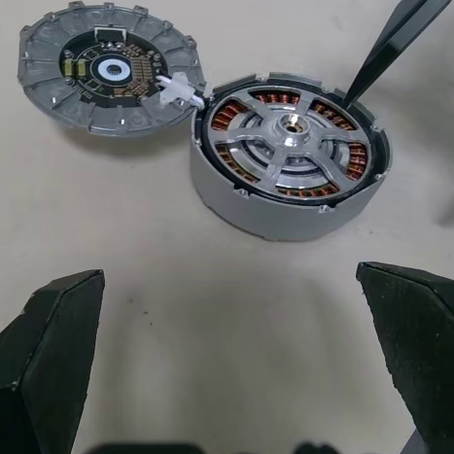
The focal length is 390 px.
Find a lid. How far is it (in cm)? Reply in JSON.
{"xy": [95, 62], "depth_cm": 17.7}
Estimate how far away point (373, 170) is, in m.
0.167
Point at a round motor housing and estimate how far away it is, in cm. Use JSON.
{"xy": [288, 165], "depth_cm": 16.3}
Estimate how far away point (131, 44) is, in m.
0.185
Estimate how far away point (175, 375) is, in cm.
14.0
